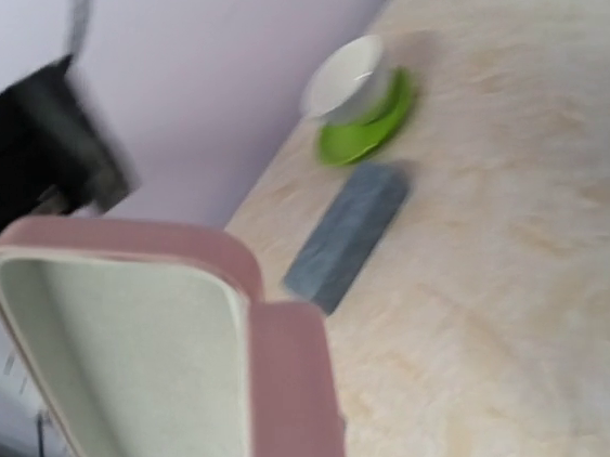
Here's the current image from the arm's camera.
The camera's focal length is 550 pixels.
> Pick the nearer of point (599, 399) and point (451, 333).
Point (599, 399).
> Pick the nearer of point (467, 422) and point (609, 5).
Point (467, 422).
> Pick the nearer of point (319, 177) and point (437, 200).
Point (437, 200).
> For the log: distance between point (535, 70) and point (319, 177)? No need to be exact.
30 cm.
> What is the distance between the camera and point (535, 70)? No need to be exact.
51 cm.
